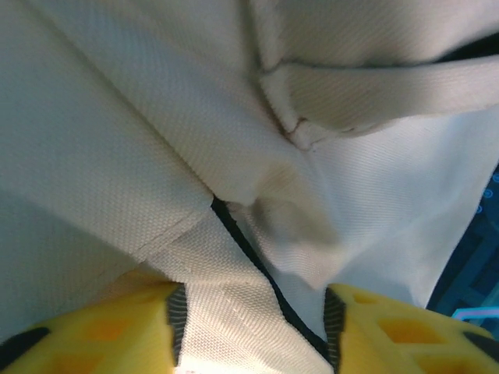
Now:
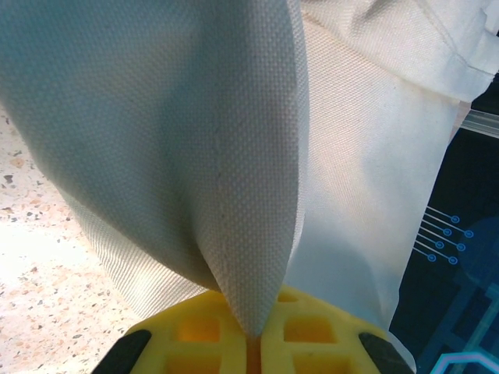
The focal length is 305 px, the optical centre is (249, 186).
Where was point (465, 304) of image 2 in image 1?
[486, 256]
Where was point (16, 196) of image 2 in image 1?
out of view
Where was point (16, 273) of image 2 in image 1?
out of view
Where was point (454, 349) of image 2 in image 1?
[469, 304]
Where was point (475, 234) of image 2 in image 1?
out of view
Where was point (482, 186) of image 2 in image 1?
out of view
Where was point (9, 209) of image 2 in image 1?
out of view
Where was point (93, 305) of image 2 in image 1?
out of view
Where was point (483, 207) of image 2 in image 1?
out of view
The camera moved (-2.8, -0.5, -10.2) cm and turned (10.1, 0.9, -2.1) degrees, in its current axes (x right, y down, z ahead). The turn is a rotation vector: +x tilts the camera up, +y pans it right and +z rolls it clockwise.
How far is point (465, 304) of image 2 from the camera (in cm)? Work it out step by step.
In image 1: (486, 256)
Lens distortion: small
Without the rotation = (486, 256) rotated by (-10.1, -0.9, 2.1) degrees = (489, 324)
Shift in x = 489 − 465 = 24 px
Pixels from centre = 489 − 249 = 240 px
Depth = (focal length × move right − pixels from centre × move ahead) ÷ shift = (305 × (-2.8) − 240 × (-10.2)) ÷ 24 = (-854 − (-2448)) ÷ 24 = 1594 ÷ 24 = 66.4 cm
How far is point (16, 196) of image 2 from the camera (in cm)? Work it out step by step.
In image 1: out of view, so can't triangulate
Depth ≈ 11.3 cm
